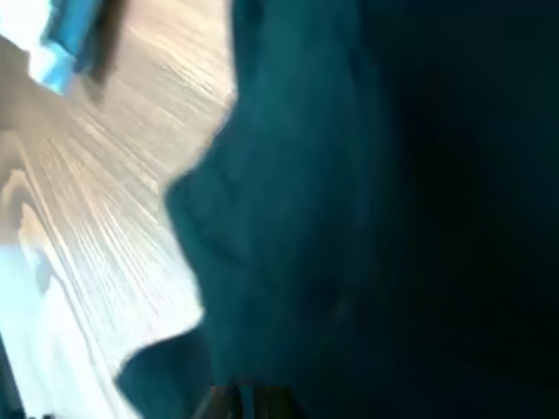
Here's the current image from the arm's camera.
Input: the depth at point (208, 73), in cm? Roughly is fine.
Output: 29 centimetres.
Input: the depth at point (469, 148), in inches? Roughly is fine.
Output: 7 inches.
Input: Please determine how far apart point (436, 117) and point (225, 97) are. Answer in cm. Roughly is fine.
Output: 13 centimetres.
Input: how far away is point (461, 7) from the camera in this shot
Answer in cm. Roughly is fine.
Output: 18 centimetres.
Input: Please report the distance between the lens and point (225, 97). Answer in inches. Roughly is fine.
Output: 11 inches.
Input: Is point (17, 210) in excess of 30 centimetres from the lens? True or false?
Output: True.
